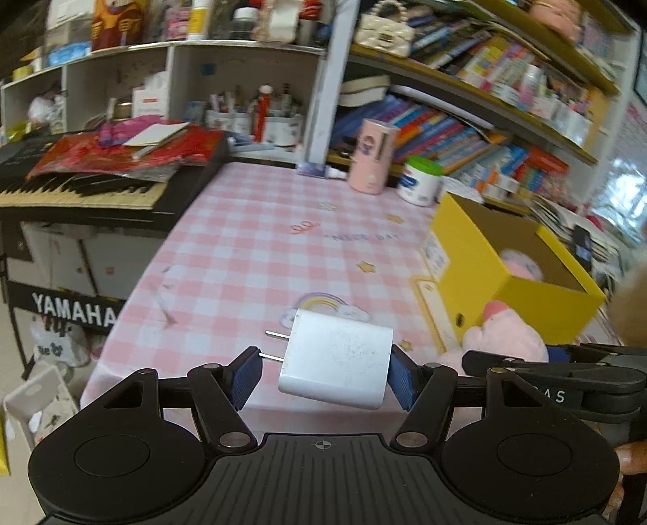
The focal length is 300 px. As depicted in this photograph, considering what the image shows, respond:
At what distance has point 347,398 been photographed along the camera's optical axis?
12.1 centimetres

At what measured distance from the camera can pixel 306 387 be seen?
122 millimetres

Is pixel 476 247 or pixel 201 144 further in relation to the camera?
pixel 201 144

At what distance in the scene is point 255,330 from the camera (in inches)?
12.01

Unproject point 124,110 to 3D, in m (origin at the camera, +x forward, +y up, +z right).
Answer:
(0.669, 0.520, -0.616)

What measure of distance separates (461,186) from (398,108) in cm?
26.3

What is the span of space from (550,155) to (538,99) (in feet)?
0.850

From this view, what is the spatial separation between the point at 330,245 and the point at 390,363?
34.5 centimetres

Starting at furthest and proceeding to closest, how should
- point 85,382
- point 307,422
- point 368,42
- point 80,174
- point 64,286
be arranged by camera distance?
point 64,286 > point 85,382 > point 368,42 > point 80,174 > point 307,422

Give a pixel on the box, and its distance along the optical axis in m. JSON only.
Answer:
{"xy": [477, 263], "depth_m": 0.332}

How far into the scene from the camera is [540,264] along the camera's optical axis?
0.461 m

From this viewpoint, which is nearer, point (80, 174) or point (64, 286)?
point (80, 174)

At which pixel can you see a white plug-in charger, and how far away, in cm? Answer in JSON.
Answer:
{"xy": [337, 365], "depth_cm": 12.6}

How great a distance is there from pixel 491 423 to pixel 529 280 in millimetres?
283

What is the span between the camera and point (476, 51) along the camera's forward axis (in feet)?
1.837

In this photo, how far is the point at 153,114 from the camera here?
640 mm

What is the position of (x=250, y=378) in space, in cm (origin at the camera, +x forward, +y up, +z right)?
(11.9, -4.1, -3.1)

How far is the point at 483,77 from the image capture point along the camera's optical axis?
605 mm

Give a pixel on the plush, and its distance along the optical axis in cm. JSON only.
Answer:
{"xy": [506, 337], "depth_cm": 18.0}

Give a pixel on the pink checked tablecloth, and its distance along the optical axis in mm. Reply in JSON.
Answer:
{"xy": [251, 250], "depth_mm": 410}

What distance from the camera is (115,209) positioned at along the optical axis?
1.386ft
